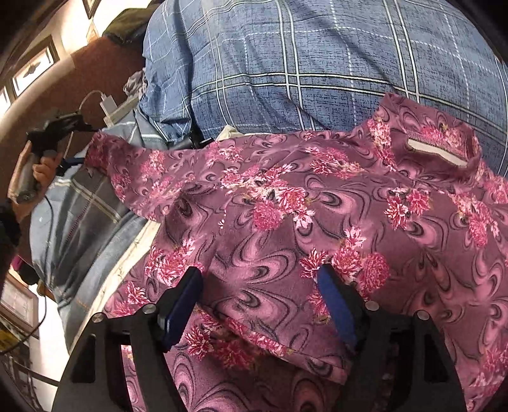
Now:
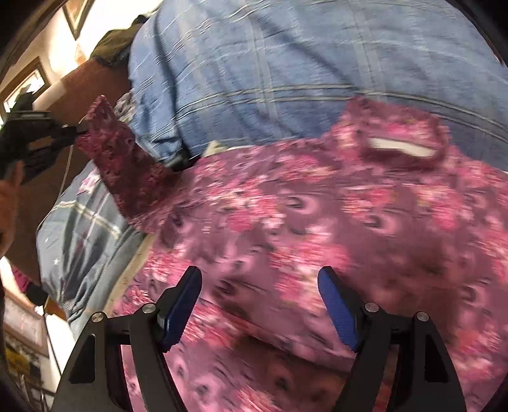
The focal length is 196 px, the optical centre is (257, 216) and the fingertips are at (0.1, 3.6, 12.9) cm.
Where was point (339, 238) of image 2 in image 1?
[376, 244]
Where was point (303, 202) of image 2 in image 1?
[338, 199]
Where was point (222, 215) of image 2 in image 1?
[240, 207]
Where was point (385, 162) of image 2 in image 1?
[419, 165]
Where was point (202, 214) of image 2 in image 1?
[215, 204]
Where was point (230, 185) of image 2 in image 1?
[248, 173]
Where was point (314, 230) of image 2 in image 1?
[349, 233]
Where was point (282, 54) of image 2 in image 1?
[314, 39]
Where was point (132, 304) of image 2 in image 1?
[127, 303]
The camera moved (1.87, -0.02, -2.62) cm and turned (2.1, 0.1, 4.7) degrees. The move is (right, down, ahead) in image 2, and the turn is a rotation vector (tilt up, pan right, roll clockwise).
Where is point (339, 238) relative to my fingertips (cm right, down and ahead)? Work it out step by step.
In image 1: (376, 244)
Lens distortion: too large to triangulate
Estimated depth ~ 13.3 cm
Right of the camera ~ 6.0 cm
Down from the camera ~ 1.6 cm
From the fingertips = (right, down, depth) - fingertips = (6.0, 1.6, 13.3) - (0.1, 3.6, 12.9) = (5.9, -2.0, 0.4) cm
Between the fingers? no
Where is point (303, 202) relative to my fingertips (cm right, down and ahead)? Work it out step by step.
In image 1: (338, 199)
Lens distortion: too large to triangulate
Estimated depth ~ 16.7 cm
Right of the camera ~ 4.1 cm
Down from the camera ~ -1.2 cm
From the fingertips = (right, down, depth) - fingertips = (4.1, -1.2, 16.7) - (0.1, 3.6, 12.9) = (4.0, -4.8, 3.8) cm
Between the fingers? no
